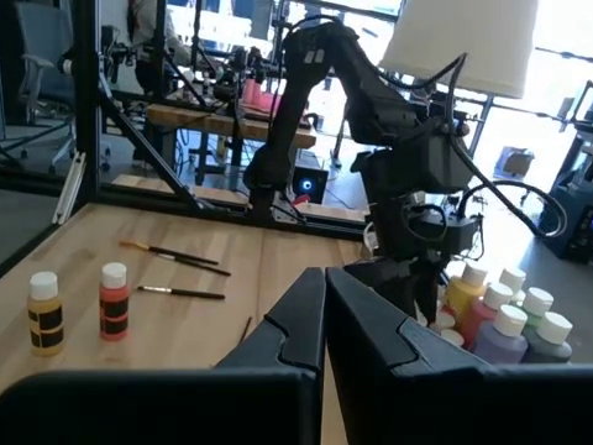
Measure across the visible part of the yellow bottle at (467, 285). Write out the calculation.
True span ~ 6.2 cm
Endpoints: (450, 307), (481, 268)
Span in pixels = sqrt((481 - 450)**2 + (307 - 268)**2) = 50 px
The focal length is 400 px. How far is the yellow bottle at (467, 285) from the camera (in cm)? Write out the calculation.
Distance = focal length * true span / span in pixels = 400 * 6.2 / 50 = 49.6 cm
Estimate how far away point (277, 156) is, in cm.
79.4
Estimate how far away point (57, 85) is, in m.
2.805
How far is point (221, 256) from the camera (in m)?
0.736
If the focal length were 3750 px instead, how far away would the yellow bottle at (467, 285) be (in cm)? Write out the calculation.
Distance = focal length * true span / span in pixels = 3750 * 6.2 / 50 = 465.0 cm
